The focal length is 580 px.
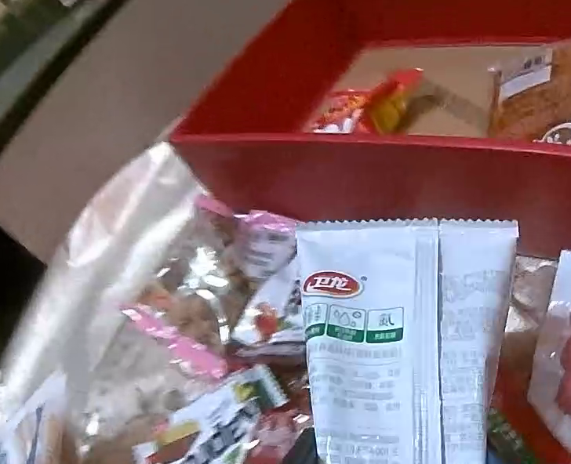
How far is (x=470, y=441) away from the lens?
0.117m

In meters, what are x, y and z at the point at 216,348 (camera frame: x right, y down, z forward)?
(-0.037, 0.059, 0.298)

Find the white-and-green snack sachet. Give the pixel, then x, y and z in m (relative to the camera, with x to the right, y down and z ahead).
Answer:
(401, 361), at (0.025, 0.028, 0.124)

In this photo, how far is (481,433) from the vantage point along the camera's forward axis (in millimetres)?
117

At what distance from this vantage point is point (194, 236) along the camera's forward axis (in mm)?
332

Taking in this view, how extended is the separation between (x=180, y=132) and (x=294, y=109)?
96 mm

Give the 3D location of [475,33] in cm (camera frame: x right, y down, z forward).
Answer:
(12.6, -14.3, 37.9)

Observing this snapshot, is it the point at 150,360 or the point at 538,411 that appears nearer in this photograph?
the point at 538,411

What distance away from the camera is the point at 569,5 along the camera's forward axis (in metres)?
0.319

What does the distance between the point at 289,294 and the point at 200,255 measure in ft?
0.204

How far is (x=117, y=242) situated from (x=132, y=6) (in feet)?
0.798

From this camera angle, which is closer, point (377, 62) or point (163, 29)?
point (377, 62)

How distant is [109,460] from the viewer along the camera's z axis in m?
0.300

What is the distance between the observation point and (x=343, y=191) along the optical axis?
0.289 m

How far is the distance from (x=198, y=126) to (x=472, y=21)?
19.6cm

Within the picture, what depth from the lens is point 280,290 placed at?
29.4 centimetres

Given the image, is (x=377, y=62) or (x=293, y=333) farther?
(x=377, y=62)

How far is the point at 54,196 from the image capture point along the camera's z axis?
0.464 meters
